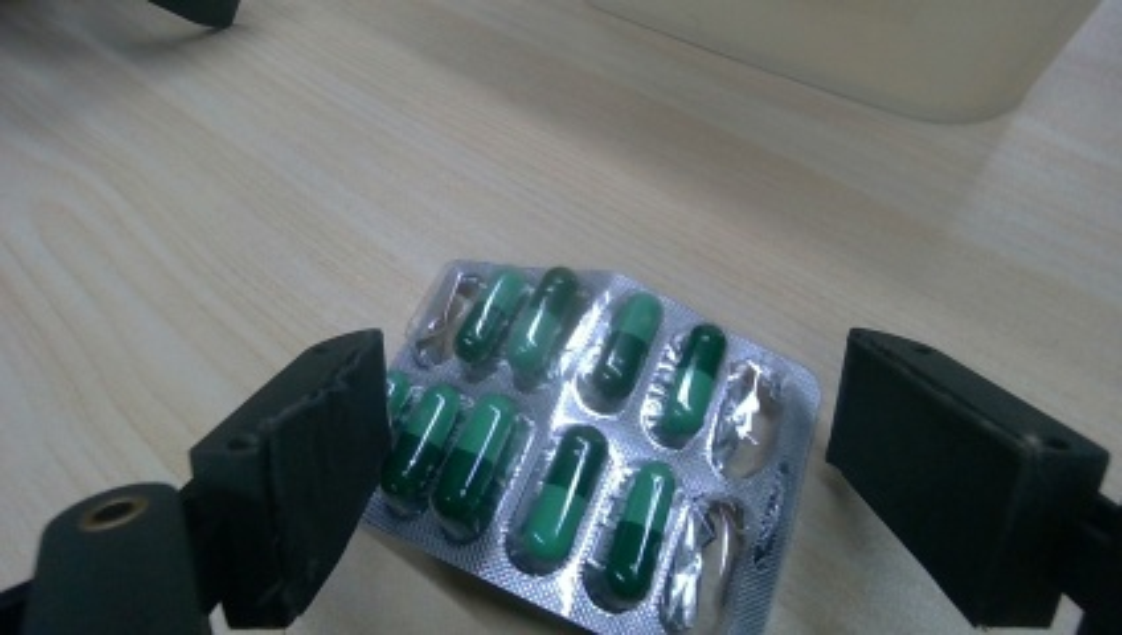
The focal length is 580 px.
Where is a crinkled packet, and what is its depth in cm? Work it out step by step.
Location: (594, 469)
Opposite edges: (399, 355), (787, 538)
Size in the image = sqrt((787 - 399)**2 + (538 - 355)**2) = 429 px
Actual size ~ 8.0 cm
Distance = focal length * actual size / size in the image = 580 * 8.0 / 429 = 10.8 cm
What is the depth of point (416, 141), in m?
0.156
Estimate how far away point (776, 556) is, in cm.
9.6
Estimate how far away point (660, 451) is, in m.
0.102
